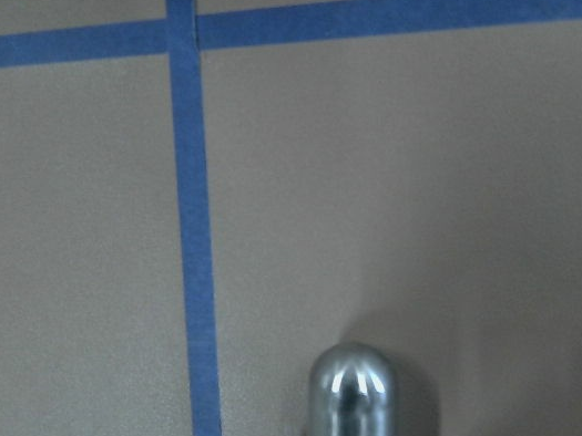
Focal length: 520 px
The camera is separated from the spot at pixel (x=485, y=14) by 5.1 inches.
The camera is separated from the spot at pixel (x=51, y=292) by 6.8 inches.
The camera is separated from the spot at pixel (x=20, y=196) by 6.8 inches.
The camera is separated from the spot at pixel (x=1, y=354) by 7.2 inches.
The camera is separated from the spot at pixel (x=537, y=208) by 5.2 inches.
